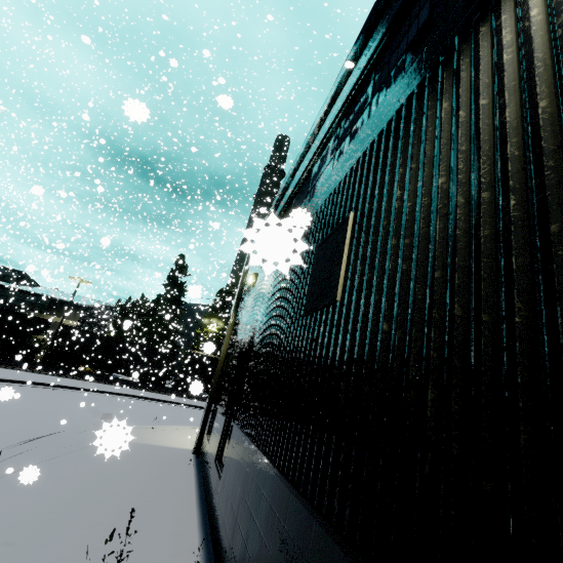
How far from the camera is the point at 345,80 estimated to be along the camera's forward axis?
5616mm

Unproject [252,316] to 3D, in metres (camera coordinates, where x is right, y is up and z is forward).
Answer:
(-0.72, -0.86, 8.54)

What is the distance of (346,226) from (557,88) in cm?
220

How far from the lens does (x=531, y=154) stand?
4.75 ft

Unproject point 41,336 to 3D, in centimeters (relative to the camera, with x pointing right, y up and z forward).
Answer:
(-2910, -656, 4091)

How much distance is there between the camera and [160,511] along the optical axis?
6.42 metres

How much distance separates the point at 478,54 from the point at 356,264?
1.74m

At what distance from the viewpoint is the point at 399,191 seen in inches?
102

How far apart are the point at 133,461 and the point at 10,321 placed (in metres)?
29.6

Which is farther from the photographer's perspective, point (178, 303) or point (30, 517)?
point (178, 303)

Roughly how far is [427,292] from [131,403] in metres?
25.4

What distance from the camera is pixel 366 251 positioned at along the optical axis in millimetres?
2887

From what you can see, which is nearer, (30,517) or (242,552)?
(242,552)

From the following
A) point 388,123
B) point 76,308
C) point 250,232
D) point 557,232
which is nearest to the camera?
point 250,232

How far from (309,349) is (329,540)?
171 centimetres

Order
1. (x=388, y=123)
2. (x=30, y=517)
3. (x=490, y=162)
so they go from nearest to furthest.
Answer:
(x=490, y=162), (x=388, y=123), (x=30, y=517)

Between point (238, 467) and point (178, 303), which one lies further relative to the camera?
point (178, 303)

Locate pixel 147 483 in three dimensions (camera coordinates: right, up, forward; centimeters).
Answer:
(-300, -450, 767)

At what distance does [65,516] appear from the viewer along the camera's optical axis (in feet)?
17.9

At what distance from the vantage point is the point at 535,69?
155 cm

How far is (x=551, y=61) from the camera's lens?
1471 mm

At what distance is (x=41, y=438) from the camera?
30.1 ft

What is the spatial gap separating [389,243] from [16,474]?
27.1ft
